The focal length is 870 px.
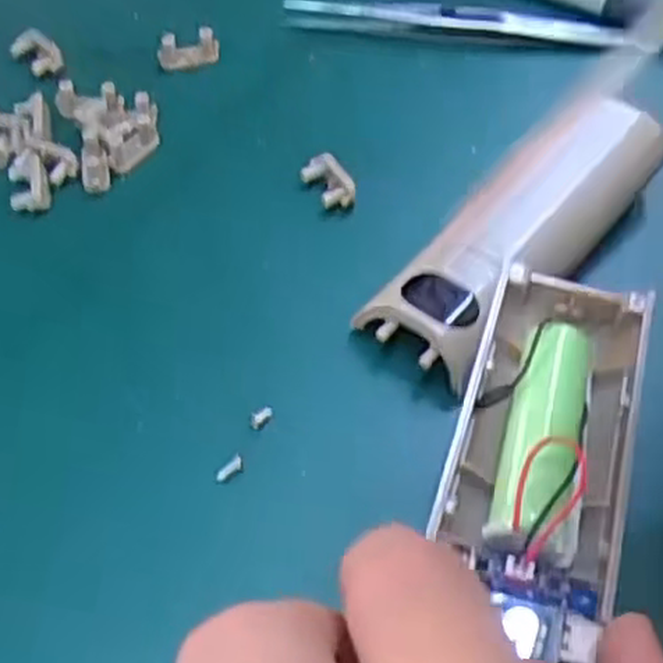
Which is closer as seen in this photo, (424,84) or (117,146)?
(117,146)

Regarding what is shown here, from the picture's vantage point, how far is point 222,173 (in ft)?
0.862

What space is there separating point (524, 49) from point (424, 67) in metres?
0.037

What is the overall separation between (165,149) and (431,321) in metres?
0.105

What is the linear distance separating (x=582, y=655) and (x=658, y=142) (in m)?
0.162

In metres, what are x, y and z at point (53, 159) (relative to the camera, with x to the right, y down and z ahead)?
(-0.078, -0.048, 0.257)

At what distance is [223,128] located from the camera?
27.6 cm

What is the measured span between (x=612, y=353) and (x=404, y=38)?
0.161m

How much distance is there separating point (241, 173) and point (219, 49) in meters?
0.057

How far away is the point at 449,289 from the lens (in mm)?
216

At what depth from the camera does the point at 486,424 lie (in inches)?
6.69

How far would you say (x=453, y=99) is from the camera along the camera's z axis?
291 mm

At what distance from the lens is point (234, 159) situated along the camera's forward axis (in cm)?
26.7

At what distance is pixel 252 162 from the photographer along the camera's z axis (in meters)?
0.267

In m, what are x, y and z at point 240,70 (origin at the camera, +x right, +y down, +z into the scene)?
(-0.029, -0.085, 0.296)

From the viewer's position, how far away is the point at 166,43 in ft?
0.955

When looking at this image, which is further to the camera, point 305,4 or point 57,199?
point 305,4

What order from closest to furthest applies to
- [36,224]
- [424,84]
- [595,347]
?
[595,347]
[36,224]
[424,84]

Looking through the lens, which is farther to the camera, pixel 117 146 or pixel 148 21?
pixel 148 21

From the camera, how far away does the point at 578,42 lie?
31.0 centimetres

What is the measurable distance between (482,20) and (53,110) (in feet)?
0.477

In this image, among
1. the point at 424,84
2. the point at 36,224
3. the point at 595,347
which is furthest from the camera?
the point at 424,84

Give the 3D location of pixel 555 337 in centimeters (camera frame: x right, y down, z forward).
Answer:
(4.6, 0.1, 17.6)
